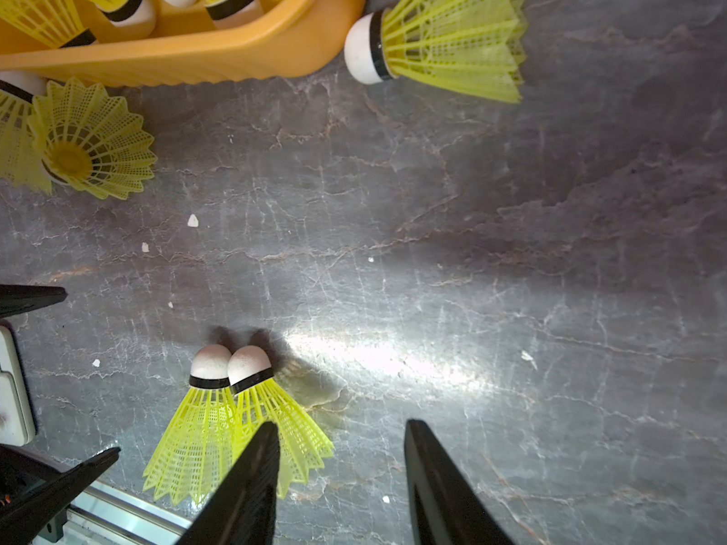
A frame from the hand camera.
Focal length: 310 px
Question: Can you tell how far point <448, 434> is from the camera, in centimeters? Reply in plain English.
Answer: Looking through the camera, point <448, 434> is about 18.9 cm away.

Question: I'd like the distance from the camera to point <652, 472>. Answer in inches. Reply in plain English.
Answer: The depth of point <652, 472> is 6.6 in.

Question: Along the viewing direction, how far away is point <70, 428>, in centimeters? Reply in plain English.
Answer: Point <70, 428> appears at a camera distance of 26.8 cm.

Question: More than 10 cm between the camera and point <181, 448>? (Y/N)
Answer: Y.

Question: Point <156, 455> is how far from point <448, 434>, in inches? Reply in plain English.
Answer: Point <448, 434> and point <156, 455> are 7.1 in apart.

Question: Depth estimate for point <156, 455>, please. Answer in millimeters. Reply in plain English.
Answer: Point <156, 455> sits 182 mm from the camera.

